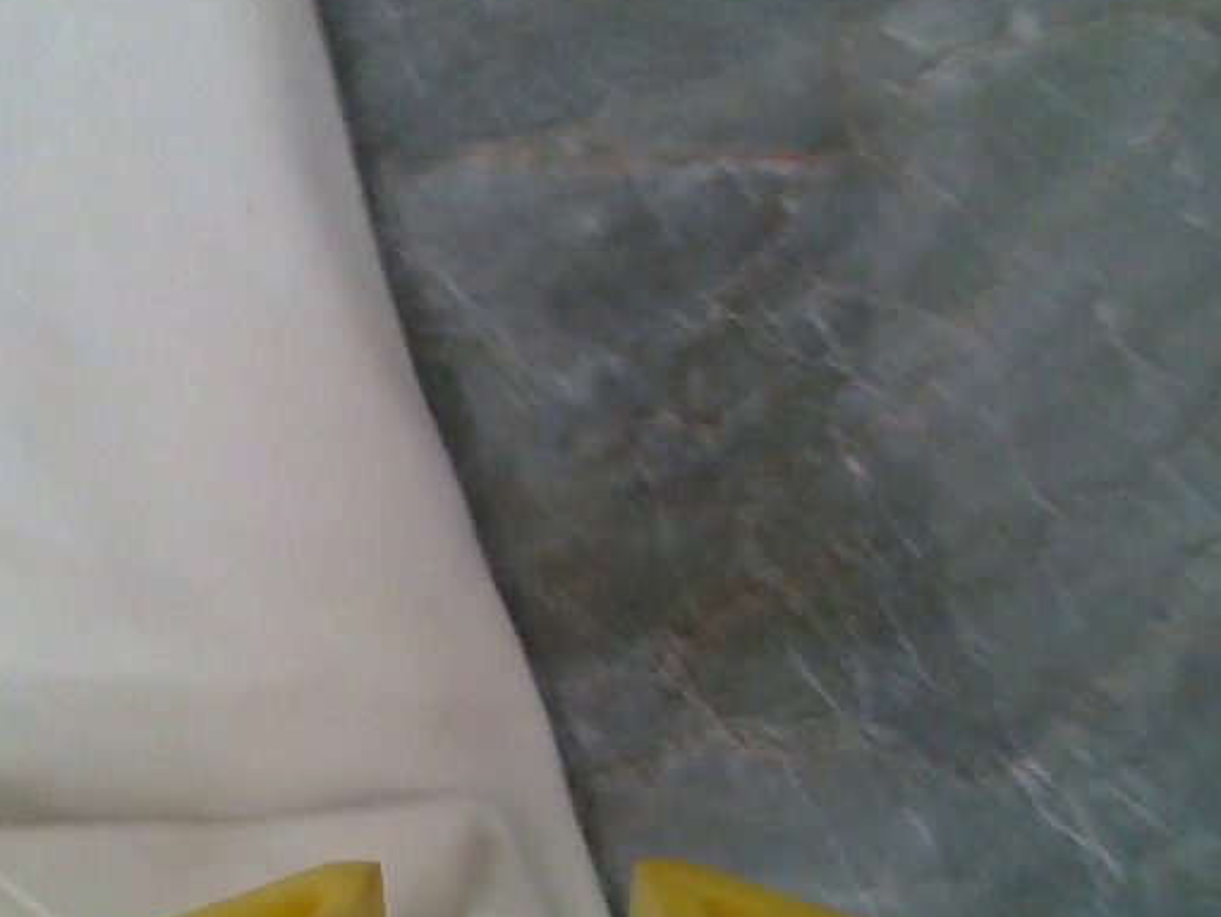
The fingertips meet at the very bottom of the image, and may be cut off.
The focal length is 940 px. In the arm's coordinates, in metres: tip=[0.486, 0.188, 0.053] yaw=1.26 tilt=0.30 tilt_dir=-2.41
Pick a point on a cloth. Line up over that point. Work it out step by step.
Cloth: pixel (104, 547)
Spot straight below the gripper: (563, 770)
Gap right in the image ≈ -0.059 m
Gap up in the image ≈ 0.026 m
Image right, in the arm's axes = (cos(yaw), sin(yaw)) = (cos(1.26), sin(1.26)) = (0.306, 0.952)
Image up, in the arm's axes = (-sin(yaw), cos(yaw)) = (-0.952, 0.306)
Move = gap right × image right + gap up × image up = -0.059 × (0.306, 0.952) + 0.026 × (-0.952, 0.306) = (-0.043, -0.048) m
Goal = tip + move = (0.486, 0.188) + (-0.043, -0.048) = (0.443, 0.140) m
Distance to move = √((-0.043)² + (-0.048)²) = 0.064 m
Lined up to begin with (within 0.02 m)? 0.064 ≥ 0.02, so no
